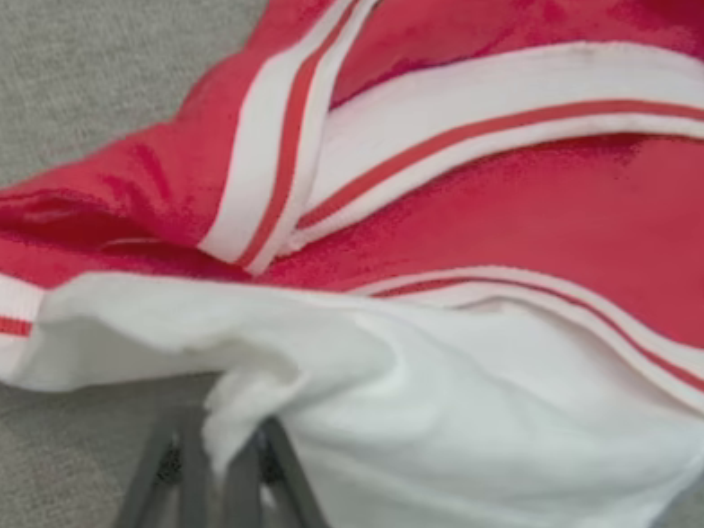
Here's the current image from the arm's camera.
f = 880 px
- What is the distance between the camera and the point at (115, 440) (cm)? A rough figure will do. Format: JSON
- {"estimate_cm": 16}
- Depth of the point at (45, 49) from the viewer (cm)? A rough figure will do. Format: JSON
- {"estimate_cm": 19}
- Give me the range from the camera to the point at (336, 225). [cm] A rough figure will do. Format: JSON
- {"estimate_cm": 18}
